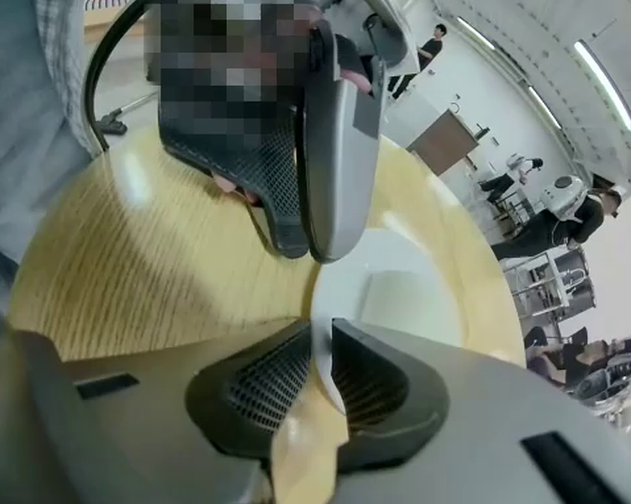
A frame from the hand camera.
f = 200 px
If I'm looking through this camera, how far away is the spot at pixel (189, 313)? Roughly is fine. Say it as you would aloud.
nine centimetres

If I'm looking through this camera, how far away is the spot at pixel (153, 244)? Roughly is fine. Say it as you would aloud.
nine centimetres

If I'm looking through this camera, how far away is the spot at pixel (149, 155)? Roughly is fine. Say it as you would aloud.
ten centimetres

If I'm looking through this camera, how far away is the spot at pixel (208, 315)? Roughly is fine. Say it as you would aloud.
nine centimetres

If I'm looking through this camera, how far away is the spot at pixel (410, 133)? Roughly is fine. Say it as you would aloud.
two hundred sixty-nine centimetres

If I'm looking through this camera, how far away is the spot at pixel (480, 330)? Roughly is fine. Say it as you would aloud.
twenty centimetres

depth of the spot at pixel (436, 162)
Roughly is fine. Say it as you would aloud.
one hundred sixty-seven centimetres

